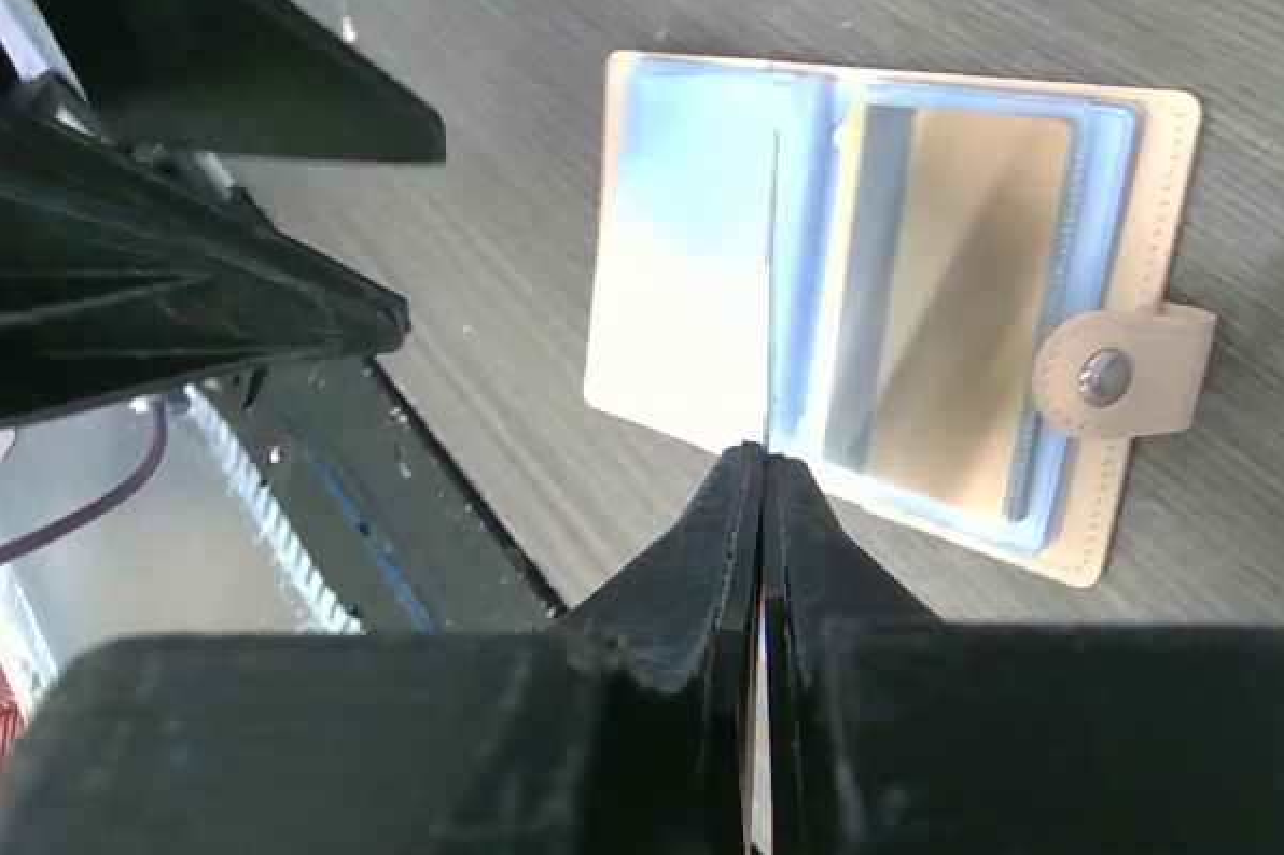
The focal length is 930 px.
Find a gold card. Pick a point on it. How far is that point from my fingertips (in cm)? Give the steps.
Where the fingertips would meet: at (759, 468), depth ≈ 14.9 cm
Gold card: at (948, 296), depth ≈ 20.7 cm
Ahead = object depth - fingertip depth = 20.7 - 14.9 = 5.8 cm
Right of the fingertips ≈ 4.1 cm
Down from the fingertips ≈ -3.2 cm
Straight-line distance = √(ahead² + right² + down²) = √(5.8² + 4.1² + (-3.2)²) = 7.8 cm
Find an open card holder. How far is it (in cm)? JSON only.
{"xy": [690, 253], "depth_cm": 24.8}
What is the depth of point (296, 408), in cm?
40.6
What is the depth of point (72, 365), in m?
0.174
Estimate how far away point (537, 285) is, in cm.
30.2
